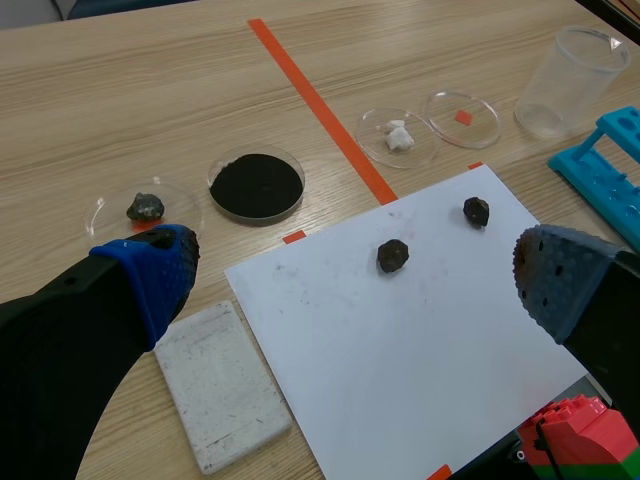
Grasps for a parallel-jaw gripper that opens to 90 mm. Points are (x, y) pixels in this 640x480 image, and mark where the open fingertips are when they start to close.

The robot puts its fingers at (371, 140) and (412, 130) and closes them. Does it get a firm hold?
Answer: Yes

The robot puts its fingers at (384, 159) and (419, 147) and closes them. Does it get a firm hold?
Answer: No

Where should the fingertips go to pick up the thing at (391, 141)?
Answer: [[374, 142], [413, 135]]

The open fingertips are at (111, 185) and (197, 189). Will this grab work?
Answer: No

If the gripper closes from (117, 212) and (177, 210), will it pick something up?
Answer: Yes

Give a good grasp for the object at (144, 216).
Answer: [[143, 244], [150, 184]]

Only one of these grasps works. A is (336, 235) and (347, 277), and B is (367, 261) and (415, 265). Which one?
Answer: B

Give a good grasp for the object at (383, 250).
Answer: [[366, 245], [415, 271]]

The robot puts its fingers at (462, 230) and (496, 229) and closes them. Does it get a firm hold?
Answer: No

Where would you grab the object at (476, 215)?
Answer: [[457, 213], [489, 212]]

